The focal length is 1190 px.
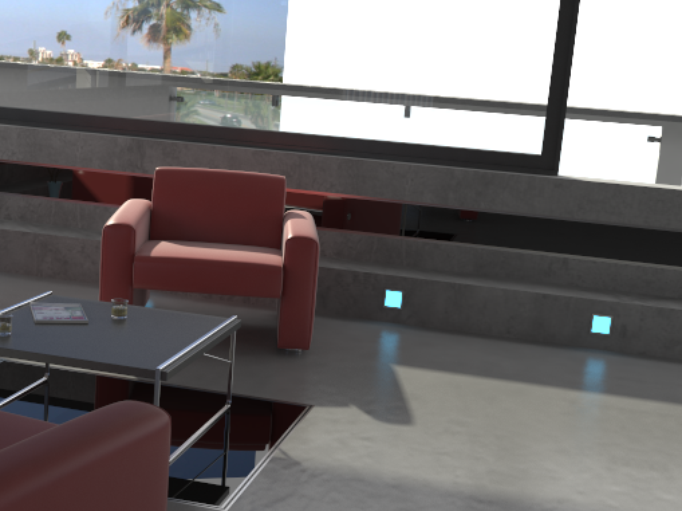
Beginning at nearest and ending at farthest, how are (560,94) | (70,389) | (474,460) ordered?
(474,460) → (70,389) → (560,94)

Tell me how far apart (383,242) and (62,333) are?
3.35 meters

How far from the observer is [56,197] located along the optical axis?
8299 mm

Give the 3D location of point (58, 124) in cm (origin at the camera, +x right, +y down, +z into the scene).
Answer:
(-200, -93, 836)

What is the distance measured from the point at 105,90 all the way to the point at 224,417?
371 cm

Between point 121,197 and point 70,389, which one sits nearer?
point 70,389

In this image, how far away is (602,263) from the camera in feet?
25.0

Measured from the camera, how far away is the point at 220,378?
5929mm

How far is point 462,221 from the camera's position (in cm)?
775

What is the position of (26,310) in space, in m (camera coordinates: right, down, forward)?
(-1.41, 0.24, 5.22)

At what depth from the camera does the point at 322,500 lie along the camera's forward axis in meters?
4.43

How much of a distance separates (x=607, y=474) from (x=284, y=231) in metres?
2.44

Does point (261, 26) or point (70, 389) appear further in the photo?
point (261, 26)

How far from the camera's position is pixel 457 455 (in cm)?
510

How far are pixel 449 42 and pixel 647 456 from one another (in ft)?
11.2

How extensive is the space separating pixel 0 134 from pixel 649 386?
4714 mm

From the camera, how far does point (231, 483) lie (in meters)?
4.53

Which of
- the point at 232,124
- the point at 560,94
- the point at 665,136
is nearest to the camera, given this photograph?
the point at 560,94

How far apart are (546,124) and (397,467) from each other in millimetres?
3446

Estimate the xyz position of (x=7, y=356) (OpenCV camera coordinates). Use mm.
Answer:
(-1309, 393, 4573)

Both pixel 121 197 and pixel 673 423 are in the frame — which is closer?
pixel 673 423

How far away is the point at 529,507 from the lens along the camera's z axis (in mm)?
4571

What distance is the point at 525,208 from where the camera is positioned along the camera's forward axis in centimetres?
765
